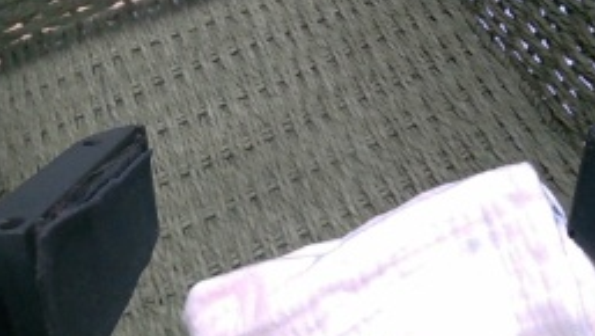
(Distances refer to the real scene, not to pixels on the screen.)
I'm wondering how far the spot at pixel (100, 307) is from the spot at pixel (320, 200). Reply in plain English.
The distance is about 0.146 m.
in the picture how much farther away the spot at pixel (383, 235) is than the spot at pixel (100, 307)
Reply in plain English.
0.090 m, approximately.
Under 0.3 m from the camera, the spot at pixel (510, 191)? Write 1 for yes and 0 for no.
1
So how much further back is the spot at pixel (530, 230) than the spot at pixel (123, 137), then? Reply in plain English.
0.068 m more distance.
